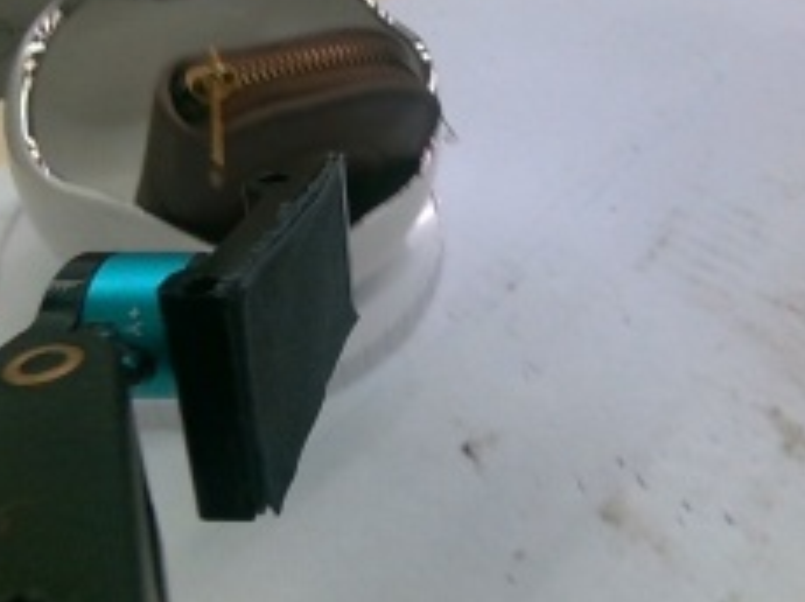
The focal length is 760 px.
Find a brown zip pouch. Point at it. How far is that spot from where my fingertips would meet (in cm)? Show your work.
Where the fingertips would meet: at (583, 246), depth: about 11.4 cm
Brown zip pouch: at (267, 106), depth: about 18.7 cm
Forward = object depth - fingertip depth = 18.7 - 11.4 = 7.3 cm
Right of the fingertips: about -7.1 cm
Down from the fingertips: about -3.0 cm
Straight-line distance = sqrt(forward^2 + right^2 + down^2) = sqrt(7.3^2 + (-7.1)^2 + (-3.0)^2) = 10.6 cm
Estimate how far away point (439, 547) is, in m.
0.233
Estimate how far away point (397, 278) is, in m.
0.295
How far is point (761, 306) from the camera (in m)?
0.322
